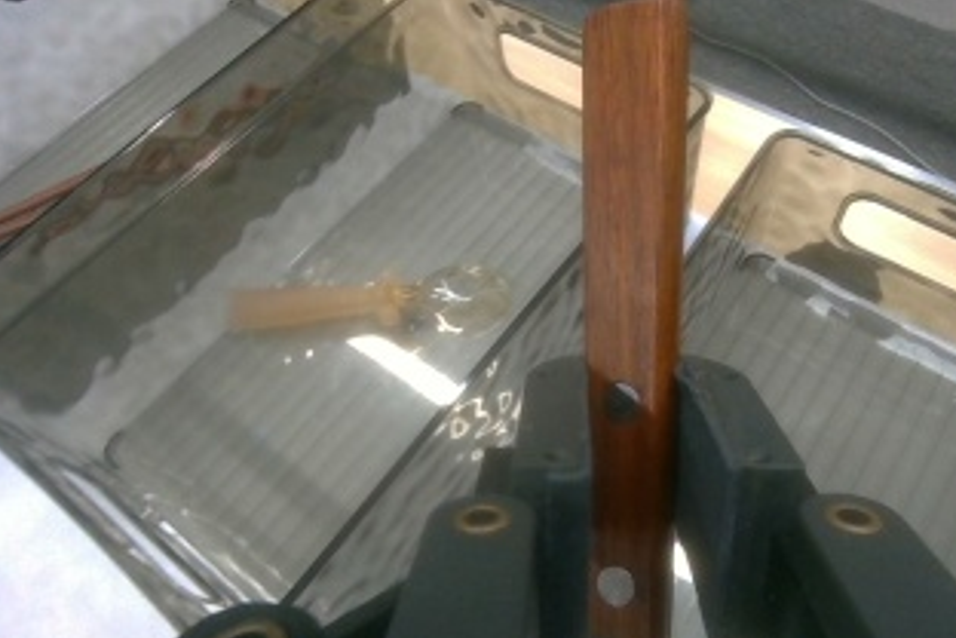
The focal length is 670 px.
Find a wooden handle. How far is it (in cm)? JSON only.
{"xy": [638, 38], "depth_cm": 8.1}
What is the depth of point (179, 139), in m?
0.28
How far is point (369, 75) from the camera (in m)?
0.34
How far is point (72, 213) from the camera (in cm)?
26.4
